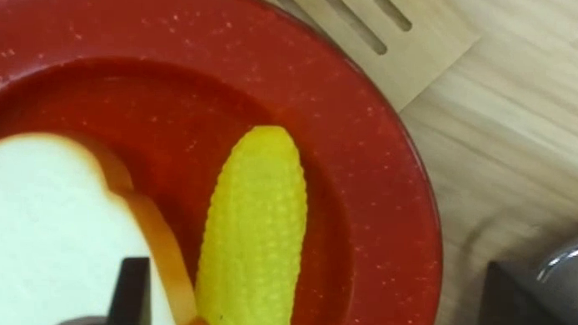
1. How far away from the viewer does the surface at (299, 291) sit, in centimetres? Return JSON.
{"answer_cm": 28.5}
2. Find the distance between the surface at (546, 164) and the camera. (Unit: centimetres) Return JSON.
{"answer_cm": 26.9}
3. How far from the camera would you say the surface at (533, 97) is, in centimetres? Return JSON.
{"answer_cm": 25.8}
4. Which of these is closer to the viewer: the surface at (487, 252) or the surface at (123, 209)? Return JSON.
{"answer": "surface at (123, 209)"}
